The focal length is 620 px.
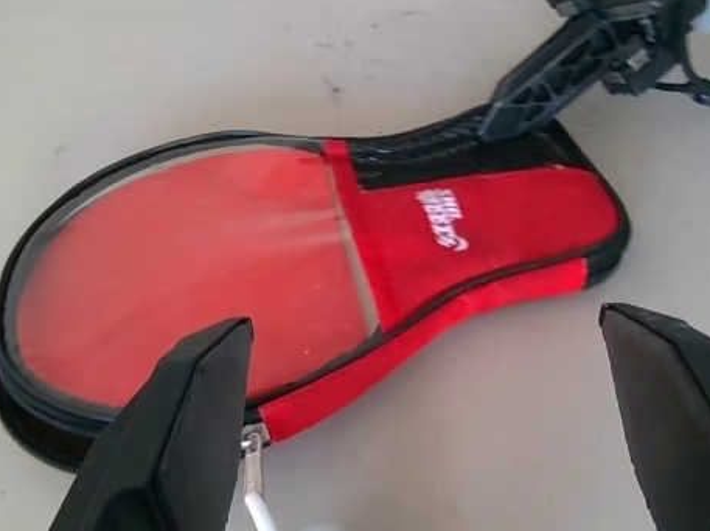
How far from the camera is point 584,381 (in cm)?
26.3

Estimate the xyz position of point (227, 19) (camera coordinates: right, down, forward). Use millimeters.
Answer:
(-100, -194, 502)

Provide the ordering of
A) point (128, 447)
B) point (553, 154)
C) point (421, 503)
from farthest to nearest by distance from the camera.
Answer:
point (553, 154) > point (421, 503) > point (128, 447)

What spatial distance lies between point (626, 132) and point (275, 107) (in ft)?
0.74

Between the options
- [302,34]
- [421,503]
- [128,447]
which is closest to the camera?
[128,447]

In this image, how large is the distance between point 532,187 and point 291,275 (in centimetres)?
13.0

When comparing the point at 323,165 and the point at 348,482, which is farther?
the point at 323,165

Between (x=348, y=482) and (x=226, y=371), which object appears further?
(x=348, y=482)

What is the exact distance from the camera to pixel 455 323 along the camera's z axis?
0.29 meters

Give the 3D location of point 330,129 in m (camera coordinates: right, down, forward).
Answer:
(-0.015, -0.086, 0.400)

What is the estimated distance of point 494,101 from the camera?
1.093 ft

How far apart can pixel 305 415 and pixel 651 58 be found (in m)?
0.25

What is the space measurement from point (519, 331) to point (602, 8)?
0.543ft

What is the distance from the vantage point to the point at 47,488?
0.831ft

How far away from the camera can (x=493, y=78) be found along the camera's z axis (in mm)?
421

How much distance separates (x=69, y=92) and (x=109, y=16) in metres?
0.10

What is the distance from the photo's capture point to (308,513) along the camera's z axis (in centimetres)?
23.6

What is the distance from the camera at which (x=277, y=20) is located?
495 millimetres

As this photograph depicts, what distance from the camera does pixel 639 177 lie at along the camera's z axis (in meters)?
0.34

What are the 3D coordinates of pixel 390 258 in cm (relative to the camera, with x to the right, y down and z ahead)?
(1.7, -0.3, 29.3)

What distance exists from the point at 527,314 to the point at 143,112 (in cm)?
29.1

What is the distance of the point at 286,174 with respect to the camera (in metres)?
0.34

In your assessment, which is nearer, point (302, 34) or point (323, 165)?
point (323, 165)
